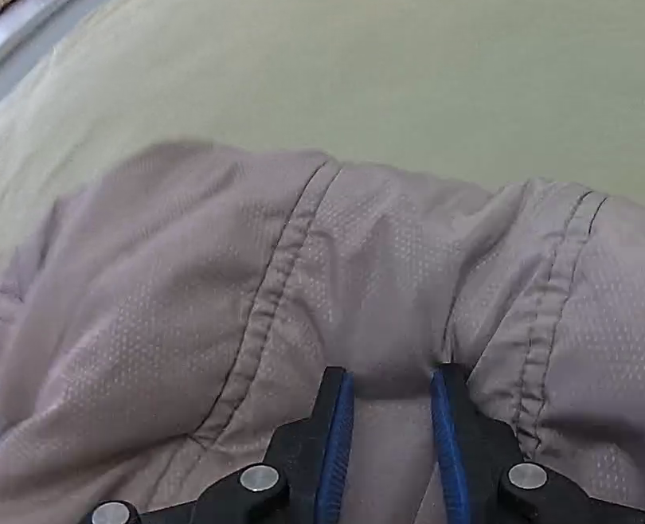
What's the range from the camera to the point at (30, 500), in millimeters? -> ~115 mm
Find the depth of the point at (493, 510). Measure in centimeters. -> ~7.2 cm
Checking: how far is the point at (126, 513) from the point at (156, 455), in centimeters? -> ~5.2 cm
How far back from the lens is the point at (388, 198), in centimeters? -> ~13.8 cm
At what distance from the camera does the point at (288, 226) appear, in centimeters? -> ~13.9 cm
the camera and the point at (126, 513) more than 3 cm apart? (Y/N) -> Y
